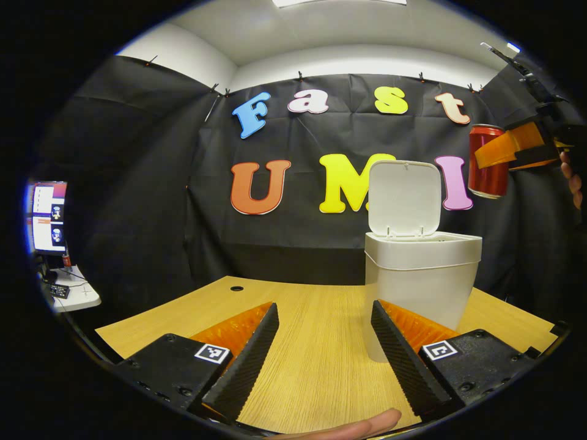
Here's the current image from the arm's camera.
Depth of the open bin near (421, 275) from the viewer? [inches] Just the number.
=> 8.5
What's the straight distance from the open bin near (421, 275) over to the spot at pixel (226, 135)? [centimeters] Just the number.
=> 111.9
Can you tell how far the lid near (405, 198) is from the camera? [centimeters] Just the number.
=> 38.2
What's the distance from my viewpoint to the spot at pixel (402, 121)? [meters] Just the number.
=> 0.771
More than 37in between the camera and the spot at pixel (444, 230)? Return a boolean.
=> False
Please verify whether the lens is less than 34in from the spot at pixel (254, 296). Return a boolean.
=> True
